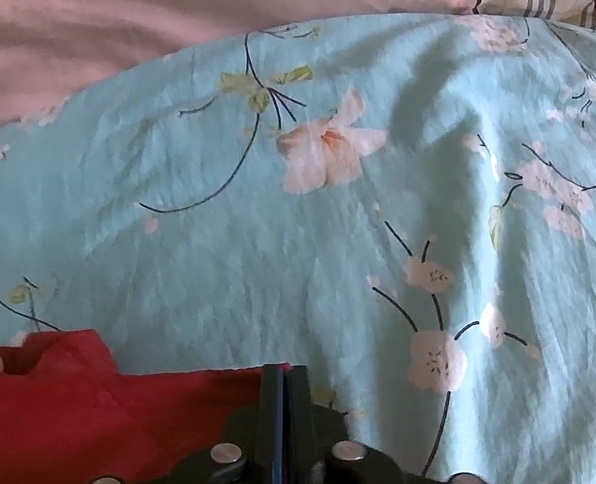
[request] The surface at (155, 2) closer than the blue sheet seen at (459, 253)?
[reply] Nope.
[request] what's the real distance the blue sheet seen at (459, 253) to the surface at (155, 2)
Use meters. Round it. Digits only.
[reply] 0.27
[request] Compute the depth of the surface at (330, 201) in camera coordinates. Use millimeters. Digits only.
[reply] 207
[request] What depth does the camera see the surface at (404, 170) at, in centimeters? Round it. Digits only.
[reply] 21
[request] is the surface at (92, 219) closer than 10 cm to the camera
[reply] Nope.
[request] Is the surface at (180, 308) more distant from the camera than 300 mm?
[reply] Nope.
